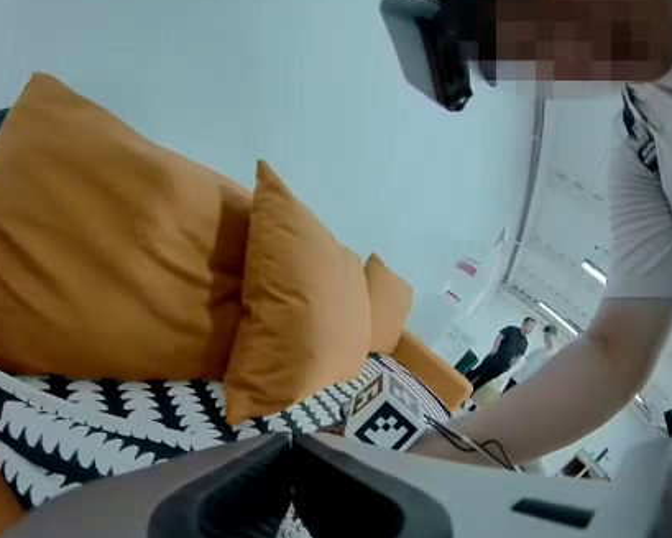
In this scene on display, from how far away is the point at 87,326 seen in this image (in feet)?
0.65

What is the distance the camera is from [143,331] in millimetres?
263

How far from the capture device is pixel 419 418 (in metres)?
0.24

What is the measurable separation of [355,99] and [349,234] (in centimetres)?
48.6

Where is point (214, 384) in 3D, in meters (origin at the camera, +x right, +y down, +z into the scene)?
(-0.205, 0.193, 0.357)

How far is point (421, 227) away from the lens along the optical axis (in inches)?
55.77

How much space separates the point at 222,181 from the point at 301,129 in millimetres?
385

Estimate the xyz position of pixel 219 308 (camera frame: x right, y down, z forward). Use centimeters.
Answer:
(-19.0, 6.1, 37.1)

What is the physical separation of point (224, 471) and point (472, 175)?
1.95m

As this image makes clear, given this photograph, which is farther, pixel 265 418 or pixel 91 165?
pixel 265 418

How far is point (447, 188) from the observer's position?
1.44 m

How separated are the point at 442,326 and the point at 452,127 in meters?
1.34

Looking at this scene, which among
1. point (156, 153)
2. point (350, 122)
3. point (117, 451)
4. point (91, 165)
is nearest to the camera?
point (117, 451)

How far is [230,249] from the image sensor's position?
1.303 ft

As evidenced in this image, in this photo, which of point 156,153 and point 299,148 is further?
point 299,148

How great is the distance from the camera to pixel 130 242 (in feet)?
0.84

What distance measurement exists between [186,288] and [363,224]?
836 mm

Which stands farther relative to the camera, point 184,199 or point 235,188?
point 235,188

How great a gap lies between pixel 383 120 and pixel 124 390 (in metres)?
1.06

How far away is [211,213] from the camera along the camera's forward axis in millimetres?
367

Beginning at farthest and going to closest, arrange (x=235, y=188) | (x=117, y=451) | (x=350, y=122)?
(x=350, y=122)
(x=235, y=188)
(x=117, y=451)

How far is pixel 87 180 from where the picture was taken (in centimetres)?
21.2

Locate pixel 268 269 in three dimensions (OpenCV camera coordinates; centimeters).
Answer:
(-9.5, -0.2, 34.6)
